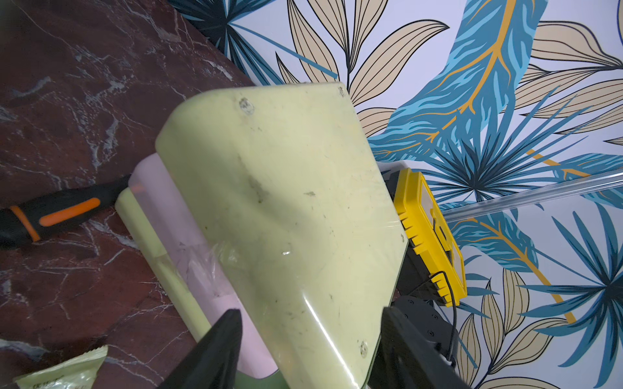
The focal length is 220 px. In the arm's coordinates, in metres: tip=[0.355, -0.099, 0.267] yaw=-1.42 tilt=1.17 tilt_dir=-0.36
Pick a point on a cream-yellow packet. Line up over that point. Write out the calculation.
Cream-yellow packet: pixel (72, 374)
Going straight down, the gripper lands at: (142, 313)
Offset right in the picture ~ -0.042 m
Offset up in the picture ~ -0.044 m
Picture right, in the arm's axes = (cos(yaw), sin(yaw)) = (cos(-1.42), sin(-1.42)) = (0.150, -0.989)
Picture up, in the arm's axes = (-sin(yaw), cos(yaw)) = (0.989, 0.150)
Move = offset right * picture right + offset up * picture up = -0.042 * (0.150, -0.989) + (-0.044) * (0.989, 0.150) = (-0.050, 0.035) m
Target = tip + move = (0.355, -0.099) + (-0.050, 0.035) = (0.305, -0.064) m
Distance to move = sqrt((-0.050)**2 + 0.035**2) = 0.061 m
Lined up to begin with (within 0.02 m)? 0.061 >= 0.02, so no
